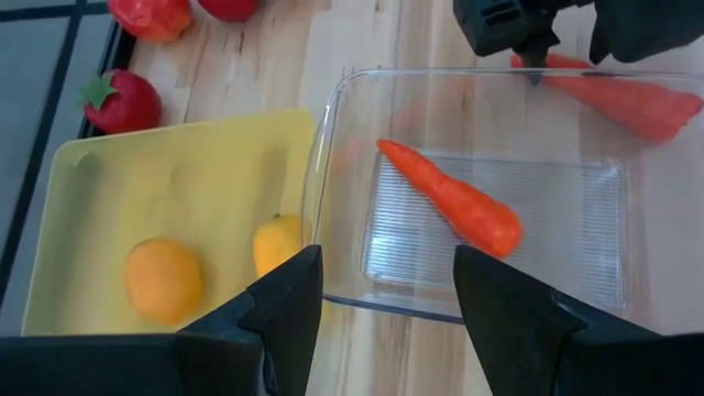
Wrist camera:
If someone pokes the right side of the orange carrot @ (x=649, y=108) from the camera's perspective, does it slide closer or farther with respect to the glossy orange-red carrot @ (x=482, y=220)? Answer in JSON. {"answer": "closer"}
A person faces the camera. To push the orange carrot @ (x=649, y=108) toward the glossy orange-red carrot @ (x=482, y=220), which way should they slide it, their right or left? Answer in JSON. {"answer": "right"}
